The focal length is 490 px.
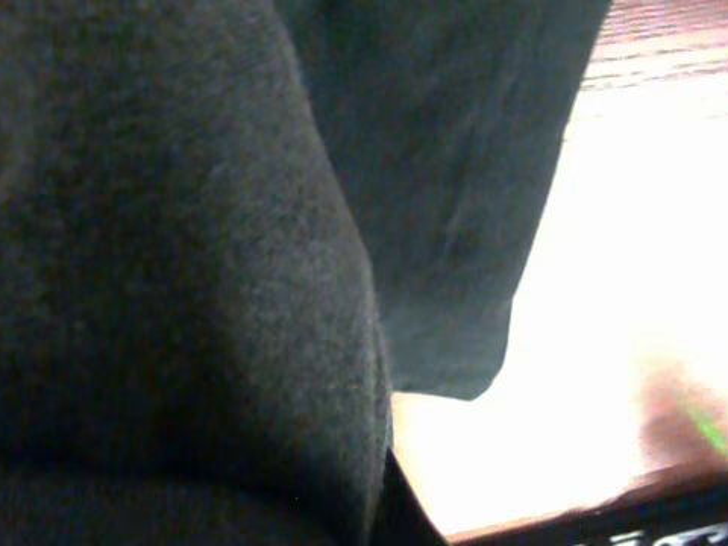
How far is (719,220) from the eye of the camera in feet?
0.825

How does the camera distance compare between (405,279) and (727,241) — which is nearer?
(405,279)

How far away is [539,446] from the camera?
13.17 inches

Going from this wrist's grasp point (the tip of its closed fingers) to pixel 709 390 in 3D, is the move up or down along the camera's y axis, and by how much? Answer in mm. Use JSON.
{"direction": "down", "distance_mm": 44}

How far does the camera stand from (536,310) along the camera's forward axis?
26.1 cm

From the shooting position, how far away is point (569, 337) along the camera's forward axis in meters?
0.279

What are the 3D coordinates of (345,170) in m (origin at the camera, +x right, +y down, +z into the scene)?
(-0.008, -0.040, 0.193)

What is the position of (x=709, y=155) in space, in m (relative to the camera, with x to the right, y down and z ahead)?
(0.155, -0.053, 0.228)

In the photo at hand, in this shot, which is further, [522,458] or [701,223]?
[522,458]

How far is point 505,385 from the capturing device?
11.51 inches

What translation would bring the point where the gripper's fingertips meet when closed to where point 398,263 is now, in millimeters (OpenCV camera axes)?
(21, -38, 125)

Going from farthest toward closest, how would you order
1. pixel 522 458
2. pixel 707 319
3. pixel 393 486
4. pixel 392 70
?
pixel 522 458
pixel 707 319
pixel 392 70
pixel 393 486

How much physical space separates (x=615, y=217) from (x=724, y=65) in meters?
0.071

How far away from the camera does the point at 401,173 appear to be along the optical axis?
199 millimetres

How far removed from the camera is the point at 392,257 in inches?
8.54

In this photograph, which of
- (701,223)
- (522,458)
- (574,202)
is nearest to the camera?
(574,202)

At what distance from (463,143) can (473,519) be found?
301 millimetres

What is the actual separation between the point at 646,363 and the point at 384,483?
0.291m

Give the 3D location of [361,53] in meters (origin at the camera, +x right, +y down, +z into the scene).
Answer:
(-0.001, -0.077, 0.173)

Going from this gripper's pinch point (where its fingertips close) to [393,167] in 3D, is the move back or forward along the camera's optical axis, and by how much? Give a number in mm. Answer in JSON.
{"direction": "forward", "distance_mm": 101}

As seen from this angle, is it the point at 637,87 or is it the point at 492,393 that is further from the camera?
the point at 492,393

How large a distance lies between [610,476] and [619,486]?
0.068 ft

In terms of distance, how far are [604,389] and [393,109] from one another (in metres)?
0.231

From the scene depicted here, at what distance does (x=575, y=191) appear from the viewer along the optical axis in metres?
0.225

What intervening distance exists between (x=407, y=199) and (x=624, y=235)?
0.116 m

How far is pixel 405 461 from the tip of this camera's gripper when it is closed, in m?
0.240

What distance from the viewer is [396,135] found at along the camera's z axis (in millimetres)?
190
